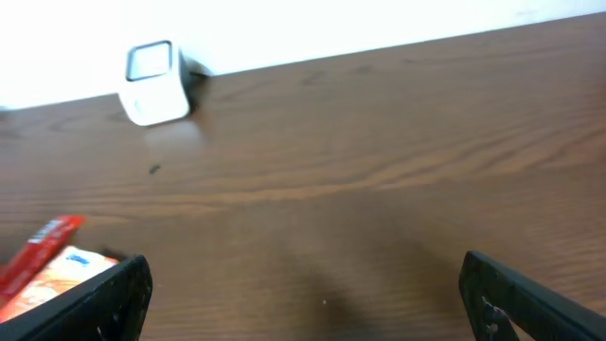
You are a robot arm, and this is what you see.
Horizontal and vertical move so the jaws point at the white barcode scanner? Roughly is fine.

left by 20 cm; up by 0 cm

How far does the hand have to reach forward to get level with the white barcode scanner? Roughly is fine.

37 cm

